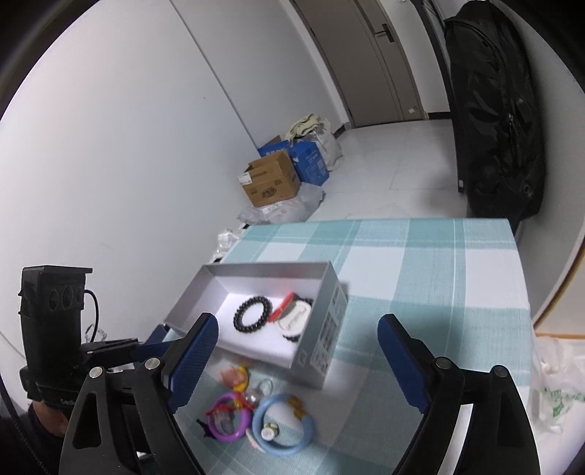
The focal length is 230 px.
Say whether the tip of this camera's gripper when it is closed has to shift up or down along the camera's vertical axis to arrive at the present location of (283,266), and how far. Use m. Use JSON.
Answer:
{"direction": "up", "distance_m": 0.023}

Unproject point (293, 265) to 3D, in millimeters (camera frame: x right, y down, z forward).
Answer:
(-5, 11, 213)

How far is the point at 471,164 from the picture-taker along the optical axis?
311mm

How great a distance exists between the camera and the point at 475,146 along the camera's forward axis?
268mm

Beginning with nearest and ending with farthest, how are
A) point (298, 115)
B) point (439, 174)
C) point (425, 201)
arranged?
point (425, 201), point (439, 174), point (298, 115)

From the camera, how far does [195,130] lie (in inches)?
37.59

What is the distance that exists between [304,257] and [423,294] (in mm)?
167

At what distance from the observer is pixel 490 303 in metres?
0.146

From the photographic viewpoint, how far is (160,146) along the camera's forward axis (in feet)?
2.719

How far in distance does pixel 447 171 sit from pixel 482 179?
92.5 cm

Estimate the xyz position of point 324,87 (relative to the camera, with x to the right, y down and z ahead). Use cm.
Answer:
(27.1, -173.3, 187.7)

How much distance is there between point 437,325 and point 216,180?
1.193 metres

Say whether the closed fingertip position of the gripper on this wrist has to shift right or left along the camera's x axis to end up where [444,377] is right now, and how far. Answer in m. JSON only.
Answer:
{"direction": "right", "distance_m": 0.050}

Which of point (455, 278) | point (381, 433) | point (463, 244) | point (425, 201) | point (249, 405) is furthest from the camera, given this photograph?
point (425, 201)

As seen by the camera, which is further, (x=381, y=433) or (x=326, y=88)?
(x=326, y=88)

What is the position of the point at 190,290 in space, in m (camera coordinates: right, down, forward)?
(-0.137, 0.047, 0.260)

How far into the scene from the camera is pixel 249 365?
0.605 feet

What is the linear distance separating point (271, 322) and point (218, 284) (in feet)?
0.374

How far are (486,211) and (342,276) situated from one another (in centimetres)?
33.8

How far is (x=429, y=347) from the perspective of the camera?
0.153 m

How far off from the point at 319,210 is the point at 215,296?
38.92 inches

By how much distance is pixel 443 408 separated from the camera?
0.147 feet

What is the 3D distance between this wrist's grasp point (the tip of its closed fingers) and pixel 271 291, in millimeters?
137

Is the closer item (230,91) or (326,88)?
(230,91)

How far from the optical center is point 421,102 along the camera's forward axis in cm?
160.1

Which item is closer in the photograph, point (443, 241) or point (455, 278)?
point (455, 278)

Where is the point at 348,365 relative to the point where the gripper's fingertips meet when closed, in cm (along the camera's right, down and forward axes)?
(4.2, 6.1, 4.7)
